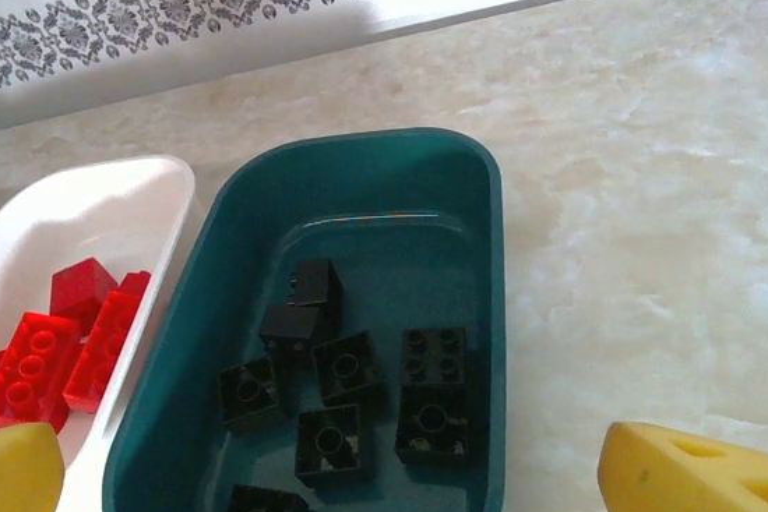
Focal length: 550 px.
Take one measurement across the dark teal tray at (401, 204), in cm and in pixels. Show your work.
True size ~ 16.3 cm
Edges: (152, 350), (504, 350)
Size in the image = 504 - 152 = 352 px
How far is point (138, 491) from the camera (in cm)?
23.9
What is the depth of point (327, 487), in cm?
26.2
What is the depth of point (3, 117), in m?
0.654
